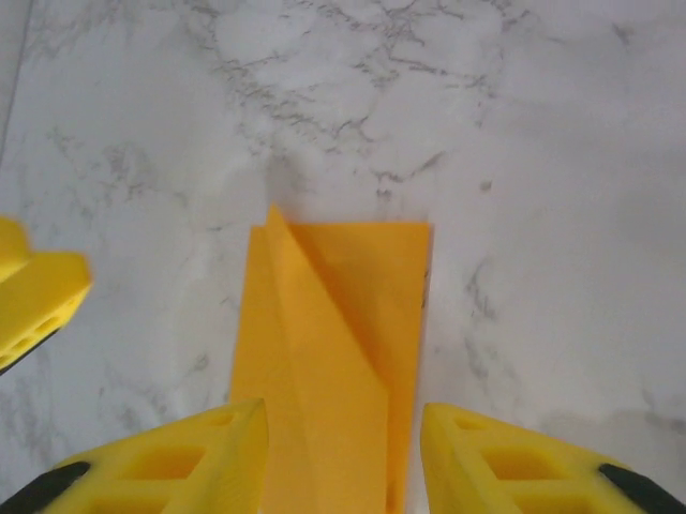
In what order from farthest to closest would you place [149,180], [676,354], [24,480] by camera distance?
[24,480] > [149,180] > [676,354]

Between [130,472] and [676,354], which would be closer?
[130,472]

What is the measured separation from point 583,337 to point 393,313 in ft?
0.199

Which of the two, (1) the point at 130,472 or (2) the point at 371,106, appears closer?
(1) the point at 130,472

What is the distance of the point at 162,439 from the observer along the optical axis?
7.1 centimetres

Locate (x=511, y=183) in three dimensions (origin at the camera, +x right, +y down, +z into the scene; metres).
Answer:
(0.054, -0.024, 0.133)

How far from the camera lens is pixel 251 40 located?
0.223 metres

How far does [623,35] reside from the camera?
118 mm

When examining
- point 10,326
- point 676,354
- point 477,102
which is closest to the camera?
point 676,354

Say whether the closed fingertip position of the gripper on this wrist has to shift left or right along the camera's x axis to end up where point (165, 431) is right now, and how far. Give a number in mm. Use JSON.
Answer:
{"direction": "left", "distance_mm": 32}

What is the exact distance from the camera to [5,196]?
0.473 meters

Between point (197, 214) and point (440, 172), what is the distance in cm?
14.6

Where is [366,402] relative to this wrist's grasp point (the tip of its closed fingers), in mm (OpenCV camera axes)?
(8, 14, 57)

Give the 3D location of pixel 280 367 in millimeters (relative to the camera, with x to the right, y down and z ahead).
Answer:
(-27, 47, 184)

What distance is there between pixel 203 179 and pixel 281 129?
2.49 inches

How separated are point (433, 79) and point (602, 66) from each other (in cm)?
5.5

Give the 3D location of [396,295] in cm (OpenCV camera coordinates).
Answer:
(1.9, 1.2, 15.3)

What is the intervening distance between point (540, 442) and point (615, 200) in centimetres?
7.8

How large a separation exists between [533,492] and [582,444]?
7.2cm

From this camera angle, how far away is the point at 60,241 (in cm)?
35.9

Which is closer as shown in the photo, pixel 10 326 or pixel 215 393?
pixel 10 326

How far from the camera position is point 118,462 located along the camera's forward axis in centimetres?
6.4

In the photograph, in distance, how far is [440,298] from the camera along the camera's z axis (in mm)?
144

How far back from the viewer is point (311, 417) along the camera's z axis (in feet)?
0.551

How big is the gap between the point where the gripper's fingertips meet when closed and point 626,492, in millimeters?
53

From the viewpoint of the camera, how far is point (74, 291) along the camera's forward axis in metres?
0.177

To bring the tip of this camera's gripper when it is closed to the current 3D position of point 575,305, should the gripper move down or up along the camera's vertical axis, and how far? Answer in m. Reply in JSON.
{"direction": "up", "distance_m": 0.023}
